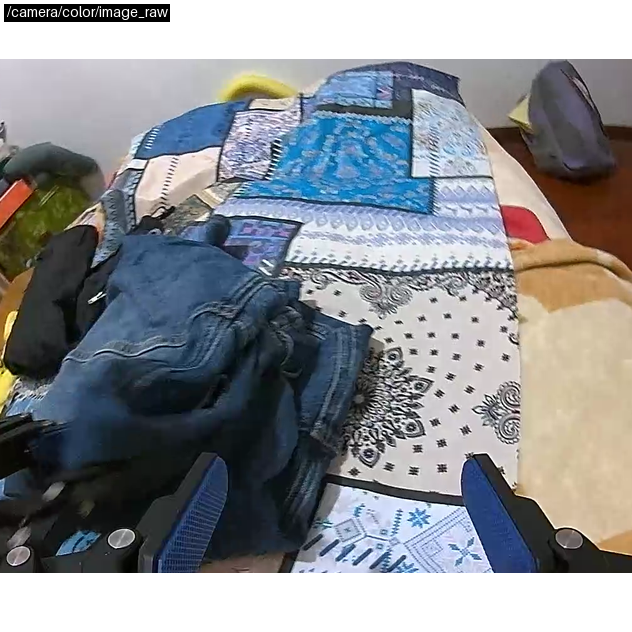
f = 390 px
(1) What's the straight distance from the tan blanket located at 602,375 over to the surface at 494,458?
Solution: 10.7 cm
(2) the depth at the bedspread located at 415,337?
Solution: 30.8 cm
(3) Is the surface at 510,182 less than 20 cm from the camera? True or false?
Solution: false
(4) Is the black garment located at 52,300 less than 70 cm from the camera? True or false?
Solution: true
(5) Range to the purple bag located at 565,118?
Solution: 104.5 cm
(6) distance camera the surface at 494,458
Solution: 21.9 cm
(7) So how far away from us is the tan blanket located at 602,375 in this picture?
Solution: 22.3 cm
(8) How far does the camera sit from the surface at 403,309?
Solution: 33.3 cm
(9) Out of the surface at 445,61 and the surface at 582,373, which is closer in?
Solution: the surface at 582,373
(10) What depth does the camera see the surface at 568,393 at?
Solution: 22.5 cm
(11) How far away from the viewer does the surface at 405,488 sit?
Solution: 22.2 cm
